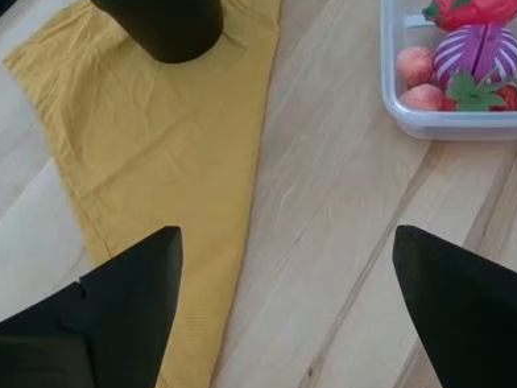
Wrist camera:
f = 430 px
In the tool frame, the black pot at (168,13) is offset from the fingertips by 7.7 centimetres to the left, 6.0 centimetres up and 25.8 centimetres forward.
